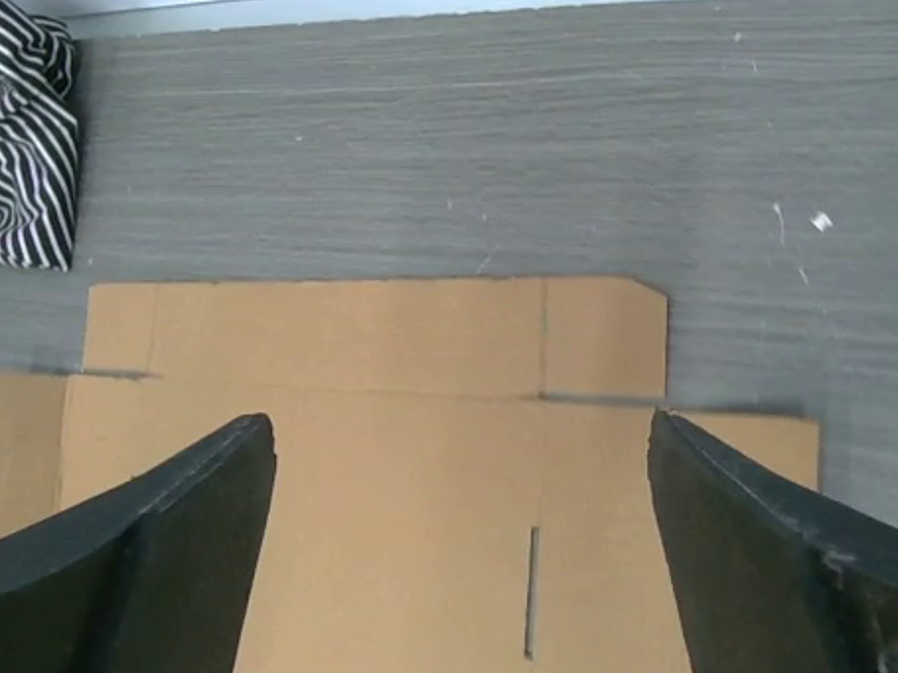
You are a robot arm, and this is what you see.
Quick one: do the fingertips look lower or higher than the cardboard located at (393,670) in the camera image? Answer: higher
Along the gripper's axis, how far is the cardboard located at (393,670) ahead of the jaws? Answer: about 3.6 cm
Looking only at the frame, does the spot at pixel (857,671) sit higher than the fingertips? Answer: no
